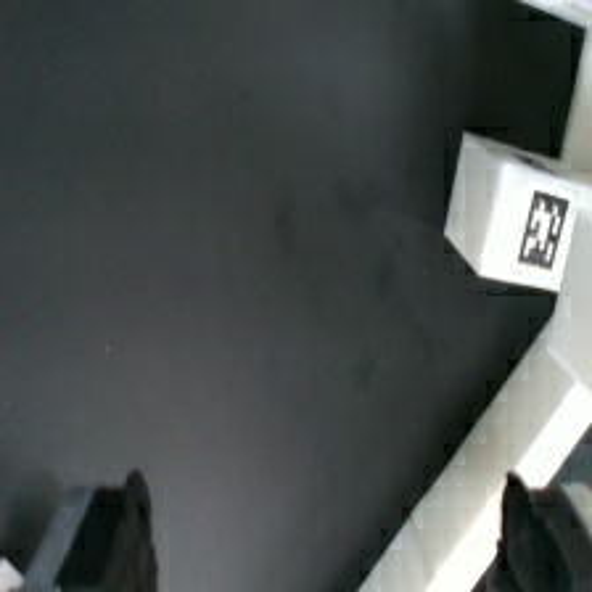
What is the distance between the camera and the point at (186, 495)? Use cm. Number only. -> 21.6
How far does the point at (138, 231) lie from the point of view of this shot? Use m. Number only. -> 0.184
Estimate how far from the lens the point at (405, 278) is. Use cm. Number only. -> 21.9
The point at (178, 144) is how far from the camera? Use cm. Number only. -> 18.0
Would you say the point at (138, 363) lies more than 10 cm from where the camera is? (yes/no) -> Yes.
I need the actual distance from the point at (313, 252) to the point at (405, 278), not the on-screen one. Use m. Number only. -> 0.052
